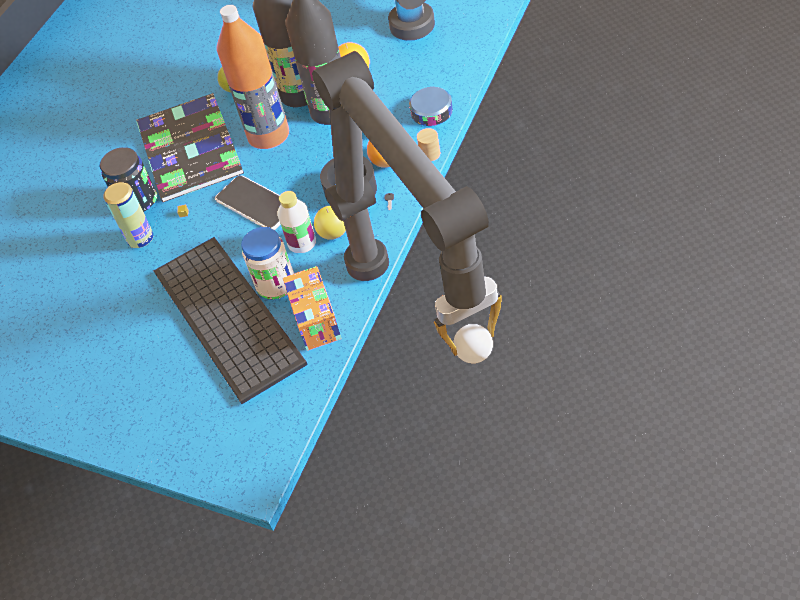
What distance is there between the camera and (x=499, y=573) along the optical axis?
7.570 ft

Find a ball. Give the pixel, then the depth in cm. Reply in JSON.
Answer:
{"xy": [473, 343], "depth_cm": 152.6}

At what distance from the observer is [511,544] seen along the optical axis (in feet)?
7.687

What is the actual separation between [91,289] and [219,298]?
264 mm

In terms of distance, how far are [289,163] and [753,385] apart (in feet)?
3.938

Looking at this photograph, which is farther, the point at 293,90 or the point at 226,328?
the point at 293,90

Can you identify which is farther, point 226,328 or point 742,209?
point 742,209

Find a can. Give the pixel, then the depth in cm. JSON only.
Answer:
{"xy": [431, 106], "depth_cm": 212.3}

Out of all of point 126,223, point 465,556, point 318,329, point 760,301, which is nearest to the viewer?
point 318,329

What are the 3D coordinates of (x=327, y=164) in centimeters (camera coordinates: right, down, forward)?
(-13.8, -25.9, 204.7)

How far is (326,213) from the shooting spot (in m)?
1.958

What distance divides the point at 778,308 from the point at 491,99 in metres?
1.066

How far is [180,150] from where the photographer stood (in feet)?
7.150

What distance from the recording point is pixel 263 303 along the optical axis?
6.266 feet

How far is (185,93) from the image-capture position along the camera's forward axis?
230.2 cm

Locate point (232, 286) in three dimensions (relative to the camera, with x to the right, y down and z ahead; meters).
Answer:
(-0.303, -0.024, 1.941)

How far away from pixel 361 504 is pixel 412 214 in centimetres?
77.7

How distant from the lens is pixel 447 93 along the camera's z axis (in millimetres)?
2139

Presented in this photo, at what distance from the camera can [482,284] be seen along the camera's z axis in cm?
143.9
